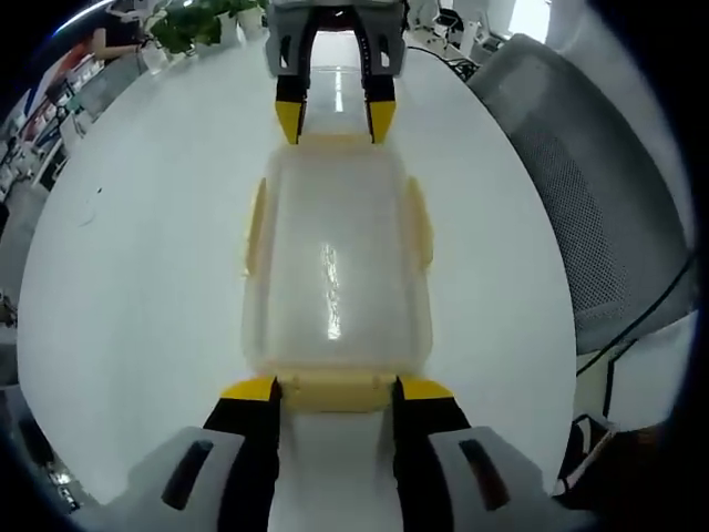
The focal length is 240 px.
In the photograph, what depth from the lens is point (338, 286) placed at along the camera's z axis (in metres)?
0.14

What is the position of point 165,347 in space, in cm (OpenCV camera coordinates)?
(-14.9, 6.4, 13.9)

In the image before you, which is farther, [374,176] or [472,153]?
[472,153]

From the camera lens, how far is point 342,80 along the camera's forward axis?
0.25 meters

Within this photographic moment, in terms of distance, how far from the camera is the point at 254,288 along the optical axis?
0.14m

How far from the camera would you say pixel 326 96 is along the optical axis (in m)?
0.23

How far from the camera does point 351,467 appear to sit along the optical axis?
11.5cm

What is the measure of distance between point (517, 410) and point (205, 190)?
330 millimetres

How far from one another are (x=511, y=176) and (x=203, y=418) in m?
0.35

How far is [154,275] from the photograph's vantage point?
0.519 feet

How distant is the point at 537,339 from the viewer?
0.14m

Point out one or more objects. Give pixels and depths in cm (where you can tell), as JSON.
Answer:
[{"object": "clear plastic container", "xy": [336, 272]}, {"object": "smooth white worktop", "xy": [155, 244], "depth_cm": 16.8}, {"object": "grey mesh chair", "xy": [576, 188]}]

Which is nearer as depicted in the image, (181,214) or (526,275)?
(526,275)

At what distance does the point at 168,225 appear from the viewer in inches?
6.86

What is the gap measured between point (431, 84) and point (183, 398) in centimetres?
46.6

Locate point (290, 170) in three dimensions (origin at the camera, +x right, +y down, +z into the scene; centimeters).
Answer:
(-4.7, -7.9, 17.3)

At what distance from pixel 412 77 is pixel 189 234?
36.4 cm

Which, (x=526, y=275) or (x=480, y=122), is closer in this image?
(x=526, y=275)
